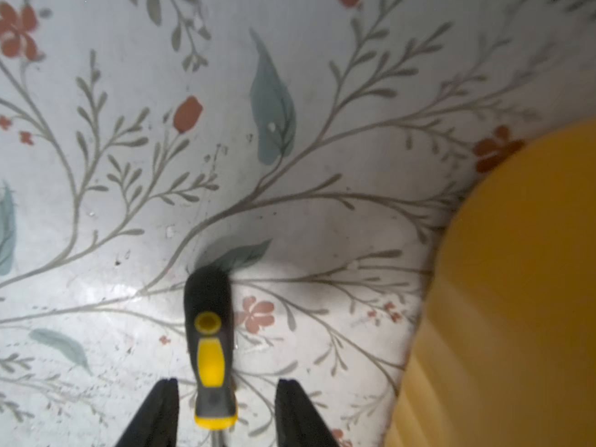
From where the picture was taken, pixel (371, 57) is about 3.5 in away.
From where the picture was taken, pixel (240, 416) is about 5.1 in away.
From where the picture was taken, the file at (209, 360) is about 3.8 in away.
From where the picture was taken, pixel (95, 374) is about 4.2 in away.
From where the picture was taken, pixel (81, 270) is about 3.6 in away.
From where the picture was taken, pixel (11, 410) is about 4.2 in away.
